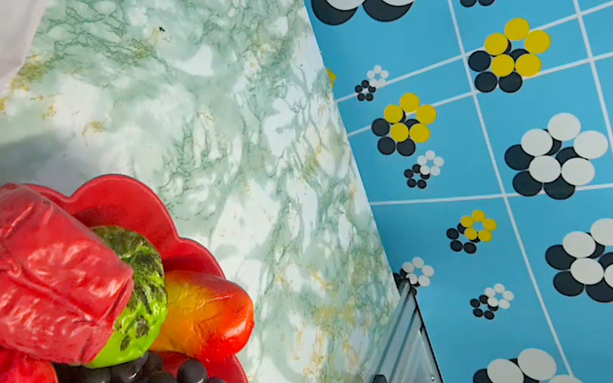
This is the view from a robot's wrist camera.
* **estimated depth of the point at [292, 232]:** 56.2 cm.
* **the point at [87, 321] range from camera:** 18.9 cm.
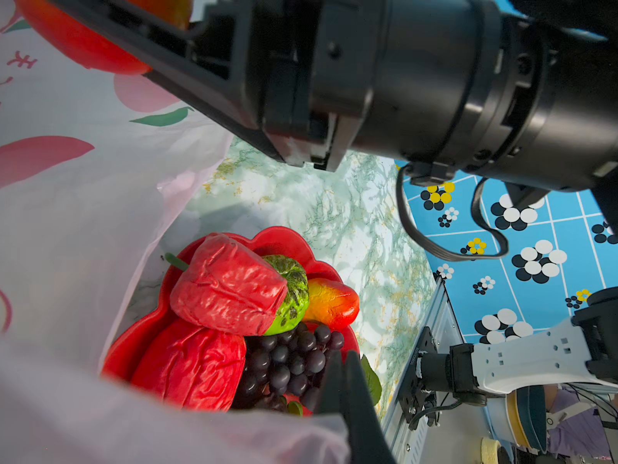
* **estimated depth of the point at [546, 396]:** 76.1 cm.
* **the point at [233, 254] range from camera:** 18.2 cm.
